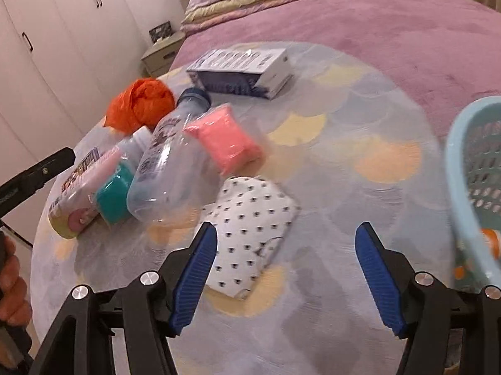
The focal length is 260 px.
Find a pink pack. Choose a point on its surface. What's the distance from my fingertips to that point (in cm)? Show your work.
Where the fingertips would meet: pixel (291, 236), depth ≈ 12.9 cm
Pink pack: pixel (224, 139), depth ≈ 21.4 cm
Ahead = object depth - fingertip depth = 21.4 - 12.9 = 8.5 cm
Right of the fingertips ≈ -5.6 cm
Down from the fingertips ≈ -5.9 cm
Total distance = sqrt(ahead^2 + right^2 + down^2) = sqrt(8.5^2 + (-5.6)^2 + (-5.9)^2) = 11.8 cm
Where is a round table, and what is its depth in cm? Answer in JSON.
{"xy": [331, 311], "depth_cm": 14.0}
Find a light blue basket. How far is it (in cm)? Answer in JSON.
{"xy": [455, 187], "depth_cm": 16.0}
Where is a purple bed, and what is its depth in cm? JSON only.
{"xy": [414, 20], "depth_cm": 81.0}
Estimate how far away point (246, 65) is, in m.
0.276
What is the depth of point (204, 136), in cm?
21.5
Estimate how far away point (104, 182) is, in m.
0.219
